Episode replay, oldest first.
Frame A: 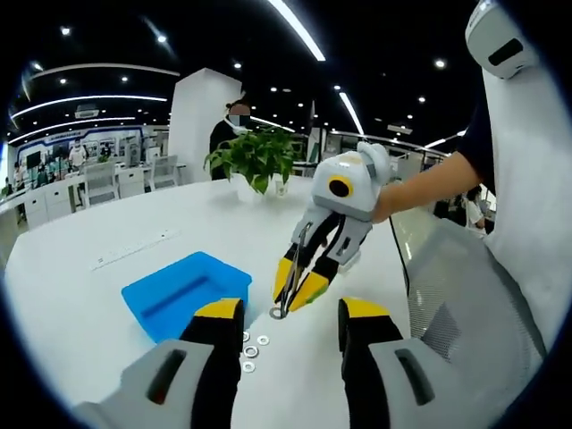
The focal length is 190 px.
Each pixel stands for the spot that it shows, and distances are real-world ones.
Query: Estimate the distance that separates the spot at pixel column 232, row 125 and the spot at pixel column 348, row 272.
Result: 155.0 cm.
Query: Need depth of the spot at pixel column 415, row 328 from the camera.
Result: 23.8 cm.
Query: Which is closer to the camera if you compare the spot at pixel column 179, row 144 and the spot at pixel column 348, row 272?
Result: The spot at pixel column 348, row 272.
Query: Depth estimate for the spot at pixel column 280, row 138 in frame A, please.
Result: 76.9 cm.
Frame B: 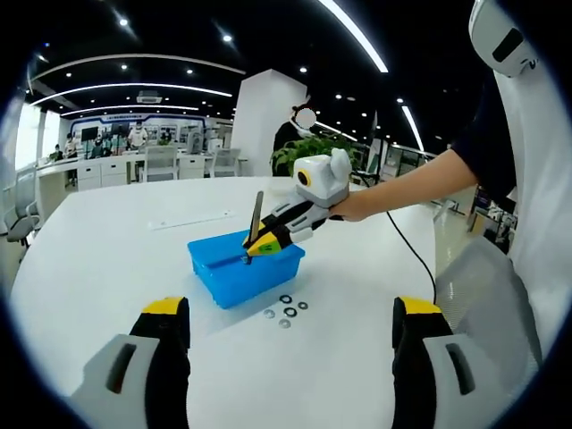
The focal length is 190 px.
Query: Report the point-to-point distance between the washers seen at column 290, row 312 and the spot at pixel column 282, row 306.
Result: 1.6 cm.
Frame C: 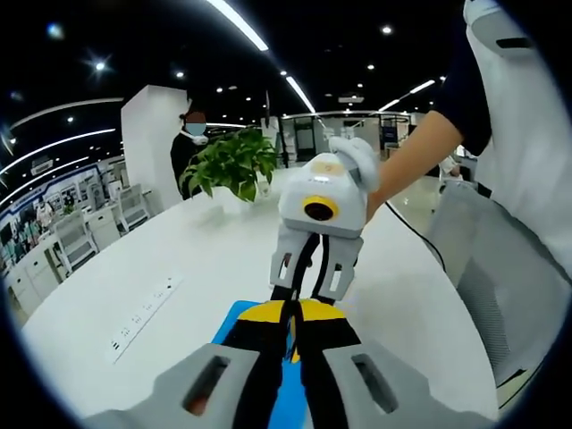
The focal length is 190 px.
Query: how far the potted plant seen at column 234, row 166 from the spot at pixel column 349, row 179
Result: 56.0 cm.
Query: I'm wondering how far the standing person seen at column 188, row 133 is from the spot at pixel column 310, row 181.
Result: 162.1 cm.
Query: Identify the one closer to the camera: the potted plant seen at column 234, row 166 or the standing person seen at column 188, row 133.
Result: The potted plant.
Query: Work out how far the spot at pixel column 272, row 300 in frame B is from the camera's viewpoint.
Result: 26.2 cm.
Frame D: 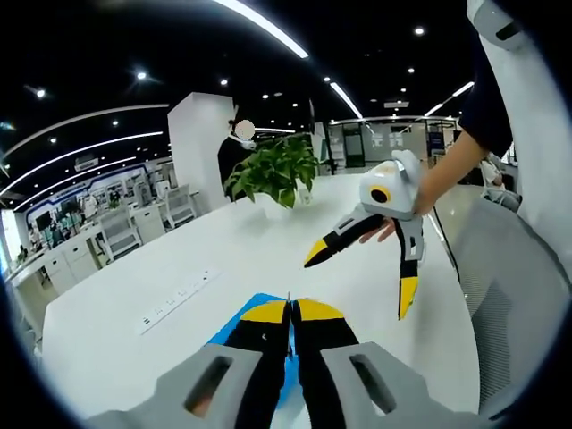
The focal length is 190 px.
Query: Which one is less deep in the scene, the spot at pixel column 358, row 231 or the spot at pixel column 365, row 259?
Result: The spot at pixel column 358, row 231.
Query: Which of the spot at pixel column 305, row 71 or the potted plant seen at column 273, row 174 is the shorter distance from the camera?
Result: The potted plant seen at column 273, row 174.
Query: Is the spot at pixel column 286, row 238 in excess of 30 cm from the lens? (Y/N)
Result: Y.
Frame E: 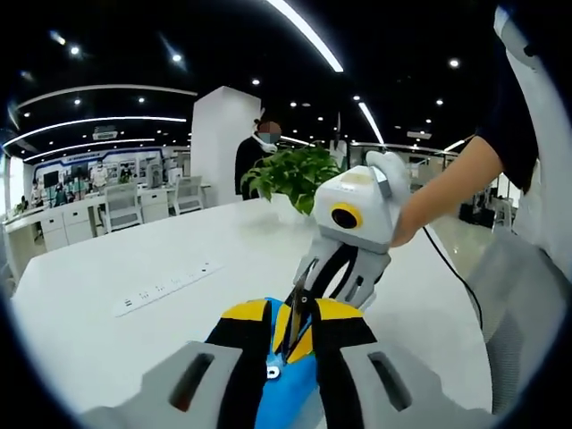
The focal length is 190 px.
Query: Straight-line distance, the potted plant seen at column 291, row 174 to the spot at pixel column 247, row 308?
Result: 60.7 cm.
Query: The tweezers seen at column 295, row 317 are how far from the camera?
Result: 14.3 cm.
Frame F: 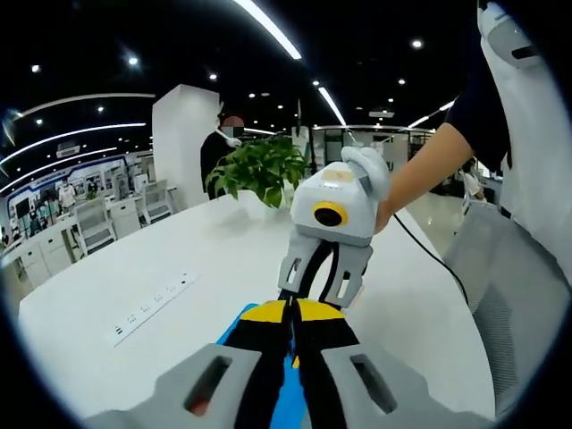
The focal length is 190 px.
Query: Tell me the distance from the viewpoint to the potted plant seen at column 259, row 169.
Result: 64.3 cm.
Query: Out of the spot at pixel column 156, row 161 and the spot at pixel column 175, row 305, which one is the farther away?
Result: The spot at pixel column 156, row 161.
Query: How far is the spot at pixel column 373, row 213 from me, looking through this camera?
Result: 14.7 cm.
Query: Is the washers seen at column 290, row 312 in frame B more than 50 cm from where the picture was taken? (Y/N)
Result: N.
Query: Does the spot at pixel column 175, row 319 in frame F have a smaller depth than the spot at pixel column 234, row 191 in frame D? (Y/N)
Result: Y.
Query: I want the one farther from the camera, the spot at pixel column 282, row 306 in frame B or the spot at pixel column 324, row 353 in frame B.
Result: The spot at pixel column 282, row 306 in frame B.
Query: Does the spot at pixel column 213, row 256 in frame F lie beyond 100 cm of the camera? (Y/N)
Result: N.
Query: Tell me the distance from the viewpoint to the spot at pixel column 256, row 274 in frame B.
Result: 24.6 cm.
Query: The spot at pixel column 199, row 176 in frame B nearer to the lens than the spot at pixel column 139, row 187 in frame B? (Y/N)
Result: N.
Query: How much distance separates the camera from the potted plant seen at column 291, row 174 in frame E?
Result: 66.7 cm.
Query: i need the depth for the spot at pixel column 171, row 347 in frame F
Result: 19.2 cm.
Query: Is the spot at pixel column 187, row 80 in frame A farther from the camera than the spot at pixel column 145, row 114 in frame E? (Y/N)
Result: N.
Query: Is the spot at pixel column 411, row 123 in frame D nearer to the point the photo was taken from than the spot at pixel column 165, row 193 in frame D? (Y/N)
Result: N.
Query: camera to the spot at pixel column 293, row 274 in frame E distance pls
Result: 39.9 cm.
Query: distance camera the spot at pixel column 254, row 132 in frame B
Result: 312.1 cm.
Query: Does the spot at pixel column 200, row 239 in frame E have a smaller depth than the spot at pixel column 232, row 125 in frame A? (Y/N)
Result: Y.
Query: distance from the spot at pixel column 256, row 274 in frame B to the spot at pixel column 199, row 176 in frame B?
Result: 265.9 cm.
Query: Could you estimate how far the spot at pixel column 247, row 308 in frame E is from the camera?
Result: 9.2 cm.
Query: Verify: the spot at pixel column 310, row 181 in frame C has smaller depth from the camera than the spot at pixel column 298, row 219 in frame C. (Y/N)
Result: Y.
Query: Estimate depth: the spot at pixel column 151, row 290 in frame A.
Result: 20.8 cm.
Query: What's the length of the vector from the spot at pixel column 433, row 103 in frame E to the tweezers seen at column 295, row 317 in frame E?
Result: 500.0 cm.
